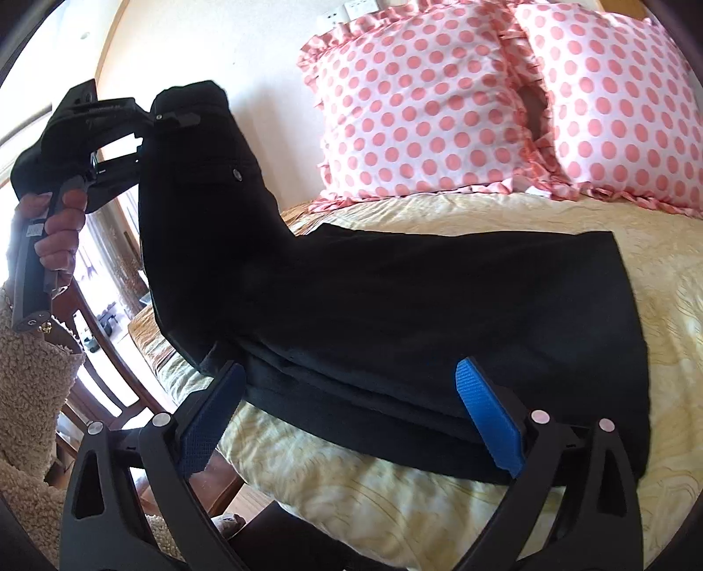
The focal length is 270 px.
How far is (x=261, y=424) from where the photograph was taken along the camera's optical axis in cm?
15.5

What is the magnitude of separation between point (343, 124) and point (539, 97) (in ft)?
1.364

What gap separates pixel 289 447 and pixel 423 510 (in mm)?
84

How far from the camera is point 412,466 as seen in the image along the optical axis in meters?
0.106

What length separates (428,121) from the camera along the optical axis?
40.3 centimetres

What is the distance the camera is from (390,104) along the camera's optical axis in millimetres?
426

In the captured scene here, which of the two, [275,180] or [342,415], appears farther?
[275,180]

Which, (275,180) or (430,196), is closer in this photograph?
(430,196)

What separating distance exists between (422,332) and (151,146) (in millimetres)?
269

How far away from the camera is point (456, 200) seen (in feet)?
1.318

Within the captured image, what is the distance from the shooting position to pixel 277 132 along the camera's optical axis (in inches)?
28.67

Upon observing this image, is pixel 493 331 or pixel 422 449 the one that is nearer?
pixel 422 449

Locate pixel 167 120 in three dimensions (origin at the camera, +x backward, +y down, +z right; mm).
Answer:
(-160, -142, -158)

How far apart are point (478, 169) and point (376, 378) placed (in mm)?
402

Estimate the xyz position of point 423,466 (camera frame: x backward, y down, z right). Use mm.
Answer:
(-103, 84, 34)

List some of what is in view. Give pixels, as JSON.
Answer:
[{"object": "bed", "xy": [659, 246]}]

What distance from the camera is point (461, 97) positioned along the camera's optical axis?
1.170 ft

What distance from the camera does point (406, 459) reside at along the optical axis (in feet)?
0.359
